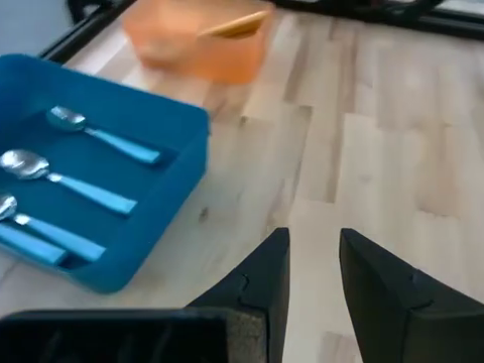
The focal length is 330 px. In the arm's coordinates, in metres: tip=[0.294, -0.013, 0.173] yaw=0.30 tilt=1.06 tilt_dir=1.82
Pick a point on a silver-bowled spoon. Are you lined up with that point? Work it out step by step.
Silver-bowled spoon: pixel (22, 162)
Spot straight below the gripper: below the picture
Gap right in the picture ≈ -0.265 m
Gap up in the picture ≈ 0.173 m
Picture right, in the arm's axes = (cos(yaw), sin(yaw)) = (cos(0.30), sin(0.30)) = (0.955, 0.296)
Picture up, in the arm's axes = (-sin(yaw), cos(yaw)) = (-0.296, 0.955)
Move = gap right × picture right + gap up × picture up = -0.265 × (0.955, 0.296) + 0.173 × (-0.296, 0.955) = (-0.304, 0.087) m
Goal = tip + move = (0.294, -0.013) + (-0.304, 0.087) = (-0.010, 0.074) m
Length of the move = √((-0.304)² + 0.087²) = 0.316 m
Lined up (within 0.02 m)? 0.316 ≥ 0.02, so no
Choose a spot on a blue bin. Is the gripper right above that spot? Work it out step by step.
Blue bin: pixel (19, 85)
Spot straight below the gripper: below the picture
Gap right in the picture ≈ -0.303 m
Gap up in the picture ≈ 0.267 m
Picture right, in the arm's axes = (cos(yaw), sin(yaw)) = (cos(0.30), sin(0.30)) = (0.955, 0.296)
Picture up, in the arm's axes = (-sin(yaw), cos(yaw)) = (-0.296, 0.955)
Move = gap right × picture right + gap up × picture up = -0.303 × (0.955, 0.296) + 0.267 × (-0.296, 0.955) = (-0.368, 0.165) m
Goal = tip + move = (0.294, -0.013) + (-0.368, 0.165) = (-0.074, 0.152) m
Length of the move = √((-0.368)² + 0.165²) = 0.403 m
Lined up (within 0.02 m)? 0.403 ≥ 0.02, so no
